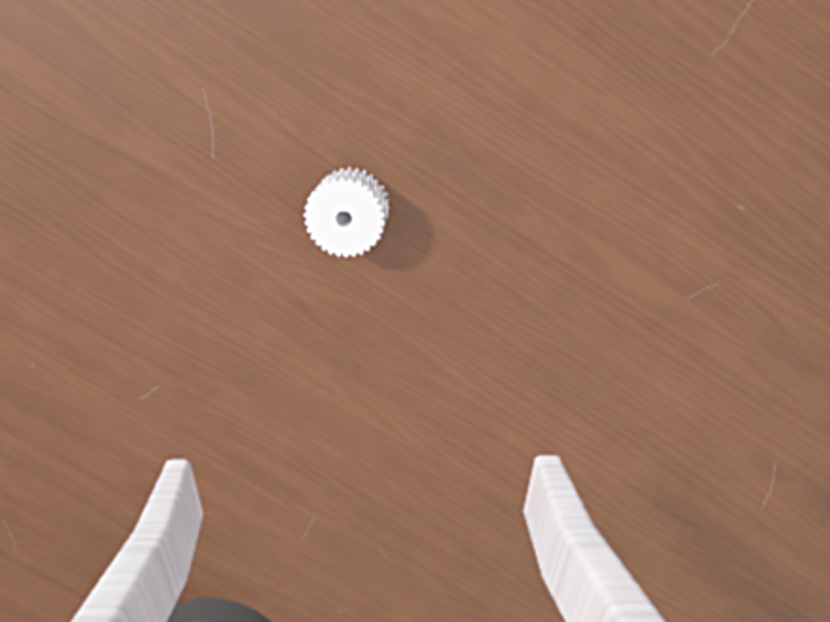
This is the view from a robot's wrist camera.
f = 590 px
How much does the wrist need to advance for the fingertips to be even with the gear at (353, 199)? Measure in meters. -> 0.133 meters or so.
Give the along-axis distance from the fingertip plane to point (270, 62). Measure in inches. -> Estimated 6.6 inches.
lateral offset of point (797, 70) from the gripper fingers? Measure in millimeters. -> Should be 160 millimeters right.
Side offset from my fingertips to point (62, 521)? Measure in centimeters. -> It comes to 18.7 centimeters left.
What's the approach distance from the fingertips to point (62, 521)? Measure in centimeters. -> About 14.5 centimeters.
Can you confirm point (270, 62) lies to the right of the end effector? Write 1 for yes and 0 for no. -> 0
